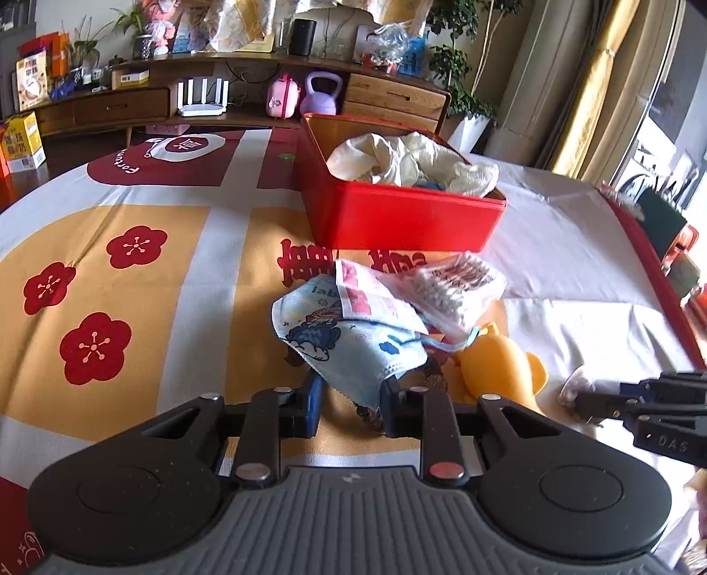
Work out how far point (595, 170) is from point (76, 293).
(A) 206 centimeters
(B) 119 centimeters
(A) 206 centimeters

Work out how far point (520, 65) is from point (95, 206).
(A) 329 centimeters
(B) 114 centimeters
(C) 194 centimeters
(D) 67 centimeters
(C) 194 centimeters

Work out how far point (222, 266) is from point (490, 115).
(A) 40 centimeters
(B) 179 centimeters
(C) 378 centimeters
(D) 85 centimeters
(B) 179 centimeters

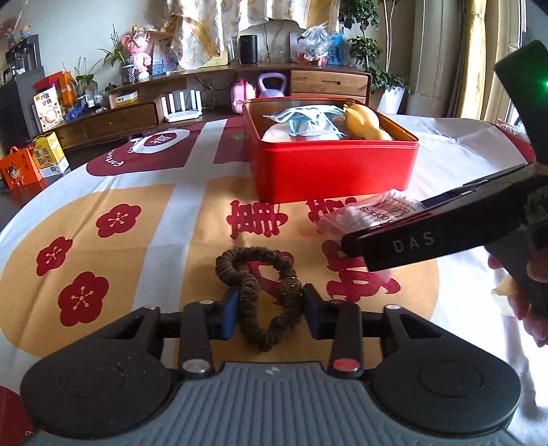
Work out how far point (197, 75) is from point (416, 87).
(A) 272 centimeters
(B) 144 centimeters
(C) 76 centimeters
(B) 144 centimeters

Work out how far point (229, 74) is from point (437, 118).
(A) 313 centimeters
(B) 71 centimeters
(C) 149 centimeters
(C) 149 centimeters

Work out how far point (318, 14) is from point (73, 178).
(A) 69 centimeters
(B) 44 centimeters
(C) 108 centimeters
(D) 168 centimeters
(D) 168 centimeters

